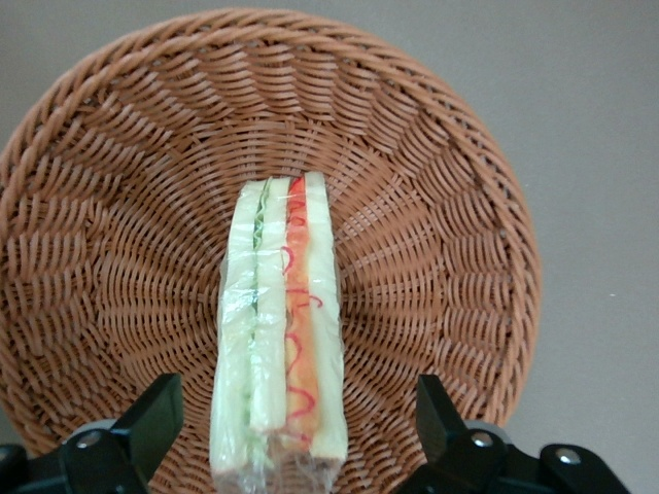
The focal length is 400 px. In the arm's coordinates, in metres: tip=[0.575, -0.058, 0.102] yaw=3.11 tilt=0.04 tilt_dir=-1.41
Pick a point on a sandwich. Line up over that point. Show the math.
Sandwich: pixel (278, 329)
Spot straight below the gripper: (302, 380)
Error right in the image ~ -0.009 m
Error up in the image ~ 0.022 m
Image right, in the arm's axes = (cos(yaw), sin(yaw)) = (cos(3.11), sin(3.11)) = (-1.000, 0.032)
Image up, in the arm's axes = (-sin(yaw), cos(yaw)) = (-0.032, -1.000)
Move = error right * image right + error up * image up = -0.009 * (-1.000, 0.032) + 0.022 * (-0.032, -1.000) = (0.008, -0.022) m
New position = tip + move = (0.575, -0.058) + (0.008, -0.022) = (0.583, -0.080) m
Length of the move = sqrt(0.008**2 + (-0.022)**2) = 0.023 m
Lined up before the move (within 0.02 m)? 0.023 >= 0.02, so no
